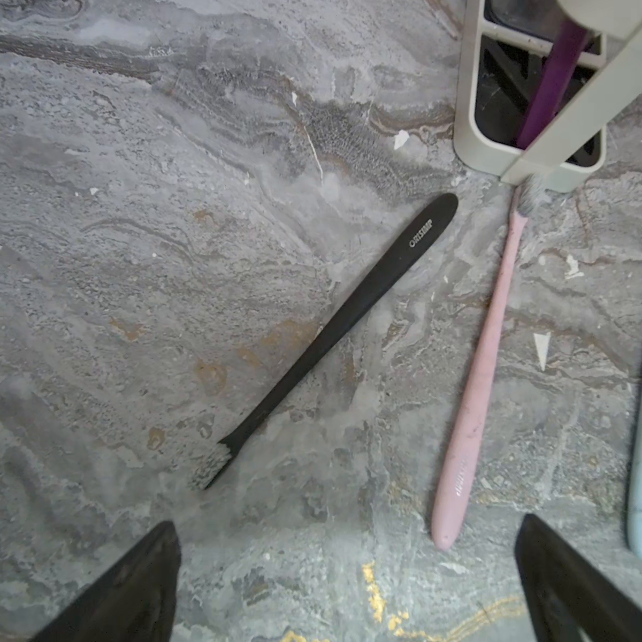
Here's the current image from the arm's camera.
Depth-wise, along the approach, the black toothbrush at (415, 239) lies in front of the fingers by 0.120 meters.
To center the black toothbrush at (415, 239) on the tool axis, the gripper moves 0.035 meters to the right and 0.043 meters up.
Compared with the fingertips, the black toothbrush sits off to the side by 0.035 meters to the right.
